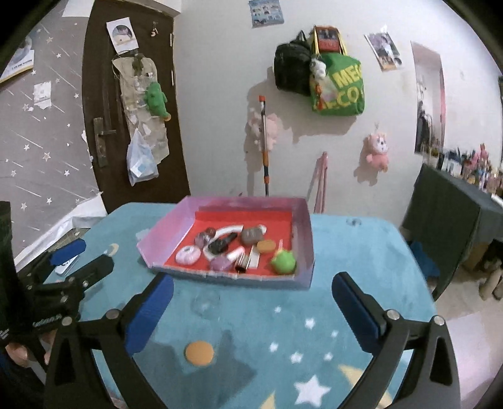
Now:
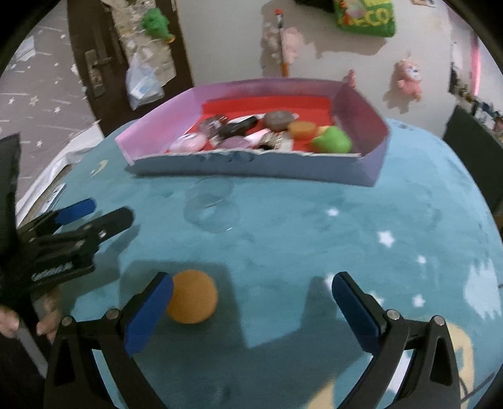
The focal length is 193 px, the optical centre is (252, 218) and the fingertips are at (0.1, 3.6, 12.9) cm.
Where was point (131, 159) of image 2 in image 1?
[149, 264]
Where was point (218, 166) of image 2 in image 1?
[210, 279]
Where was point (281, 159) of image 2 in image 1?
[248, 281]
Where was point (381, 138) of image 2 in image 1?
[310, 265]
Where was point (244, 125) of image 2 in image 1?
[227, 242]
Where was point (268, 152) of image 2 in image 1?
[240, 278]
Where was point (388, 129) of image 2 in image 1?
[314, 258]
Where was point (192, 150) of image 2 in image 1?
[192, 263]
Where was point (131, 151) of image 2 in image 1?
[148, 256]
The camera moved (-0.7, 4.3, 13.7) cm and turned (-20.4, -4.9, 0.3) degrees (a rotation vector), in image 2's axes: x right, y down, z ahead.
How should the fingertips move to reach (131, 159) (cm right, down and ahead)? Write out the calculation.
In image 1: (149, 264)
Lens distortion: too large to triangulate
Estimated depth ≈ 22.7 cm
Right of the camera ≈ -17.2 cm
Down from the camera ≈ -8.4 cm
From the fingertips = (right, down, depth) − fingertips = (-17.2, -8.4, 22.7) − (0.1, 3.6, 12.9) = (-17.3, -12.0, 9.8) cm
Would closing now pinch that exact spot? no
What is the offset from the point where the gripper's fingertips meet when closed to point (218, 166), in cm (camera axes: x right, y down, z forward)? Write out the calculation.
In image 1: (210, 279)
Lens distortion: too large to triangulate
Estimated depth ≈ 19.7 cm
Right of the camera = (x − centre x) × depth / focal length = (218 − 252) × 19.7 / 193 = -3.5 cm
Down from the camera = (y − centre y) × depth / focal length = (166 − 218) × 19.7 / 193 = -5.3 cm
From the fingertips = (right, down, depth) − fingertips = (-3.5, -5.3, 19.7) − (0.1, 3.6, 12.9) = (-3.6, -8.9, 6.8) cm
Would closing now pinch that exact spot? no
